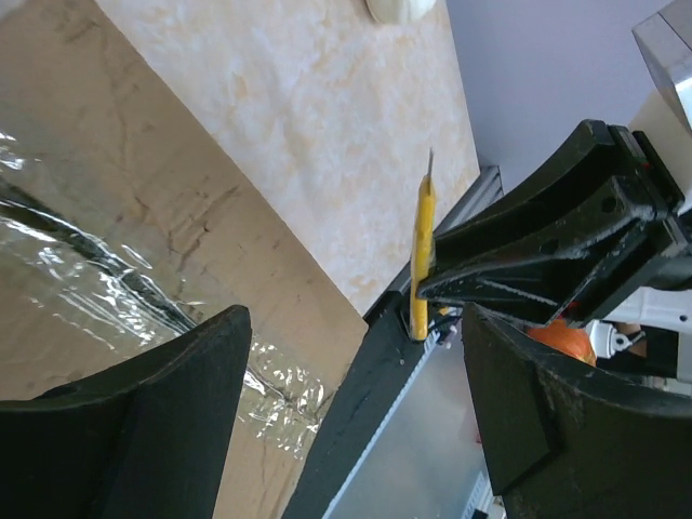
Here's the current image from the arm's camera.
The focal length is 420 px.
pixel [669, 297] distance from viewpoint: 45.5 centimetres
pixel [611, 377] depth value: 8.3 centimetres
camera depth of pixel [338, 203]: 45.7 centimetres
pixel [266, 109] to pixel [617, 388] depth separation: 29.9 centimetres
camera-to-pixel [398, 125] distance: 53.7 centimetres
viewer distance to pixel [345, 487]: 48.0 centimetres
